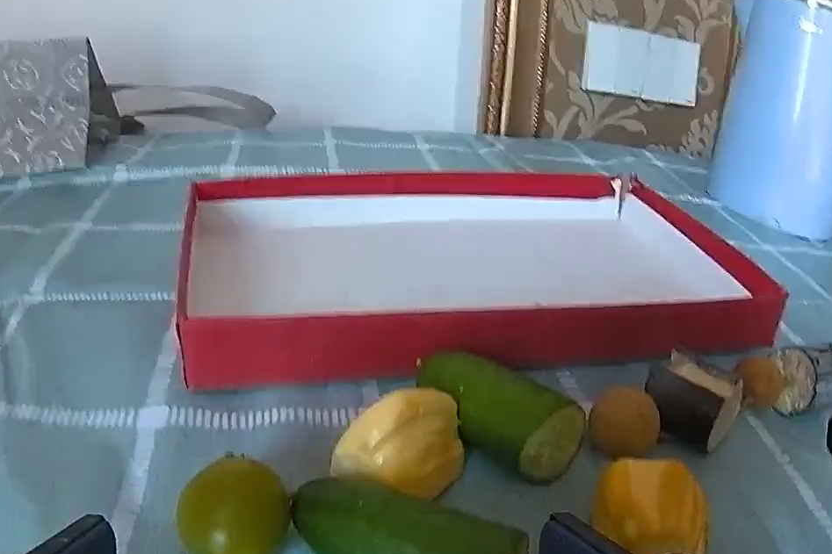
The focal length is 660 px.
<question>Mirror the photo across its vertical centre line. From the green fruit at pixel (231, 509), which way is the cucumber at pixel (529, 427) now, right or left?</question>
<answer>left</answer>
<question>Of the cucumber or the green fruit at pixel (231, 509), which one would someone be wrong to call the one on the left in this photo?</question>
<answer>the cucumber</answer>
